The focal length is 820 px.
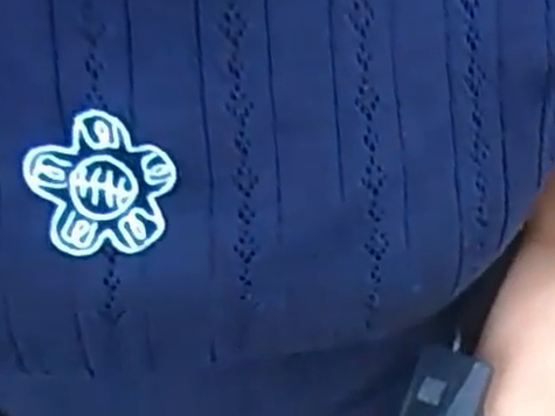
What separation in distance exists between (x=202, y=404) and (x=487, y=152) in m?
0.155

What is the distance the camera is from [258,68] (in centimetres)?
20.2

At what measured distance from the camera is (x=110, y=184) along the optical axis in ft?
0.720

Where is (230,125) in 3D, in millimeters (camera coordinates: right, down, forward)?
(-11, -20, 208)

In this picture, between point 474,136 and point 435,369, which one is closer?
point 474,136

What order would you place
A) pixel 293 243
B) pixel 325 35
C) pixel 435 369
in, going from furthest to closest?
pixel 435 369 > pixel 293 243 > pixel 325 35

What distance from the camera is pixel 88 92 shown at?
20.6 cm

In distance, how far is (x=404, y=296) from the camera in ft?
0.760

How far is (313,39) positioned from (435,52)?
0.100 feet

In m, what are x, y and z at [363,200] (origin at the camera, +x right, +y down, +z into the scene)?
(0.023, -0.002, 0.213)

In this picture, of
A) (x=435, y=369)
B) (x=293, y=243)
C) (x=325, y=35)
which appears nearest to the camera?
(x=325, y=35)

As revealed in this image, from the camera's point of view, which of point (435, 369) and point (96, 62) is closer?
point (96, 62)

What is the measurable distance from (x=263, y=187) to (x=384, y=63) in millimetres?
44

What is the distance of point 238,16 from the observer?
0.198 metres

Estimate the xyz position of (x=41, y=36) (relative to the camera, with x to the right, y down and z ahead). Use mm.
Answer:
(-52, -39, 201)

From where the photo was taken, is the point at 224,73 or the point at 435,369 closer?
the point at 224,73

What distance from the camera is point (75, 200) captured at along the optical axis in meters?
0.220

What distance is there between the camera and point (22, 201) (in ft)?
0.718

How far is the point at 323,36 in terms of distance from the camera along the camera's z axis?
0.199m

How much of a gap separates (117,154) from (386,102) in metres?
0.068

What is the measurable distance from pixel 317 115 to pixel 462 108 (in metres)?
0.038

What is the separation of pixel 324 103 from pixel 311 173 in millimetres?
18

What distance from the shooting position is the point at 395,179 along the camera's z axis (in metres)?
0.212
